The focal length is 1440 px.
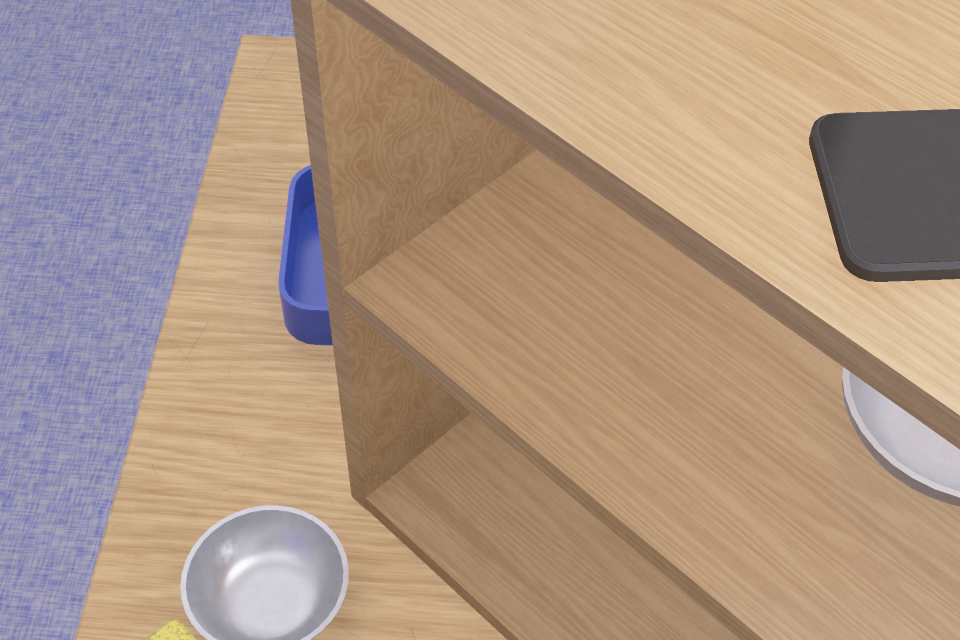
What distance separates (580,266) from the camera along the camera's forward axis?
721 mm

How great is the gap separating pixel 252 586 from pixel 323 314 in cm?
18.5

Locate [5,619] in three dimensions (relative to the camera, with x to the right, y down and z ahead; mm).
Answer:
(-505, 319, 1531)

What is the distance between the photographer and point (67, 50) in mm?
2089

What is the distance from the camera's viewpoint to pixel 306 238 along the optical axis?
100.9 cm

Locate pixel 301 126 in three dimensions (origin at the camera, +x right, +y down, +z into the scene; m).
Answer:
(-0.134, -0.146, 1.083)

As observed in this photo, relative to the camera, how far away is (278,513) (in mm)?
845

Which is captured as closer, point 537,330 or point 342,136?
point 342,136

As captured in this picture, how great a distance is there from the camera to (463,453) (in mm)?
887

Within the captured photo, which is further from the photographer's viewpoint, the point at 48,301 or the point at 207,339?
the point at 48,301

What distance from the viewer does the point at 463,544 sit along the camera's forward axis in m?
0.85

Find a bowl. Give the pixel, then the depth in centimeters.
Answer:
(265, 576), 84.5 centimeters

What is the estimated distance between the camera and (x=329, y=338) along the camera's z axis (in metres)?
0.95

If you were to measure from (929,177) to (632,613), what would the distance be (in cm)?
41.2

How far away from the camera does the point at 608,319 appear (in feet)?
2.30

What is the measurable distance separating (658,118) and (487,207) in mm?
250

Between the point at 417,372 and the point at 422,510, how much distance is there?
0.09m

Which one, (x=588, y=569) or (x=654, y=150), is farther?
(x=588, y=569)
